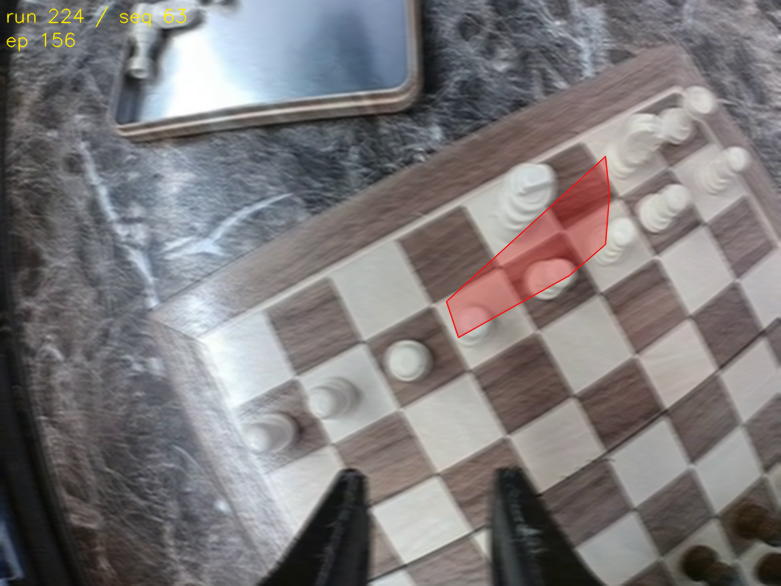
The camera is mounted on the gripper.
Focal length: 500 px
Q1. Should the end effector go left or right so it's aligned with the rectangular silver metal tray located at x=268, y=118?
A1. Left.

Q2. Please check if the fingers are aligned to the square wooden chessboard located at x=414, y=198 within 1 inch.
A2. Yes.

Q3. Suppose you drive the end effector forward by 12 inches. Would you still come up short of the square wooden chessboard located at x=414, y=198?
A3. No.

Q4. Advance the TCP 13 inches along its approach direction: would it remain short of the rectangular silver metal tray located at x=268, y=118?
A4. No.

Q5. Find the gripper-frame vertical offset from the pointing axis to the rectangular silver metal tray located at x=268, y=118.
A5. 1.6 inches up.

